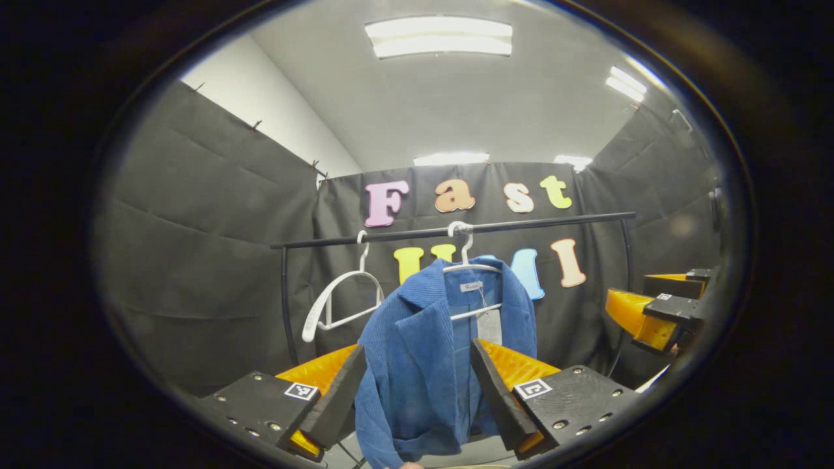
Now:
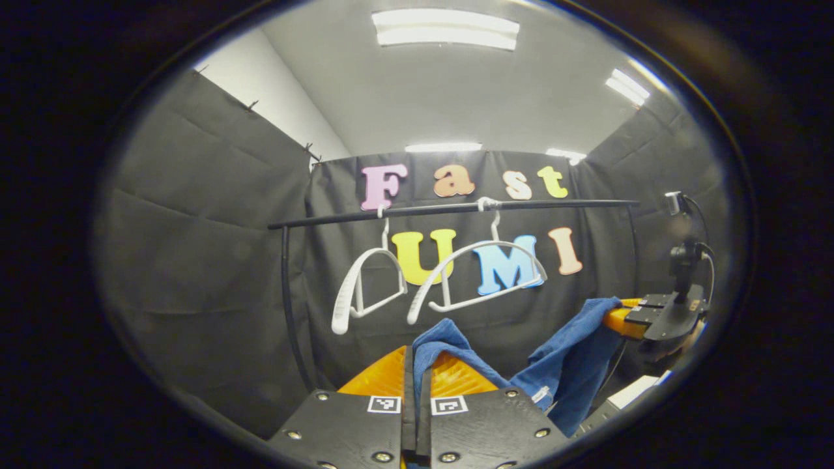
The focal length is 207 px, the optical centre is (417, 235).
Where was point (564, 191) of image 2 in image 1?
[568, 201]
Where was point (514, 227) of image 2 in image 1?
[514, 241]
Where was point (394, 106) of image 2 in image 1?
[399, 120]
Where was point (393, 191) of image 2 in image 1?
[396, 208]
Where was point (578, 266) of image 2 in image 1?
[582, 277]
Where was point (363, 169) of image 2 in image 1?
[367, 186]
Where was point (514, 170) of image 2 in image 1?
[515, 182]
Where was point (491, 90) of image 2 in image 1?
[493, 99]
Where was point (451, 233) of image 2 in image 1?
[451, 248]
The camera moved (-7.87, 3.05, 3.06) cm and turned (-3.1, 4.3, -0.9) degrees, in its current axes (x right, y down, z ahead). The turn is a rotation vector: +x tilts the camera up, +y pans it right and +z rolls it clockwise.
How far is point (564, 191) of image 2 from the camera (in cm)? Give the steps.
In image 1: (568, 201)
Lens distortion: too large to triangulate
Depth ≈ 95.4 cm
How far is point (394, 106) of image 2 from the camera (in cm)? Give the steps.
In image 1: (399, 120)
Lens distortion: too large to triangulate
Depth ≈ 205.0 cm
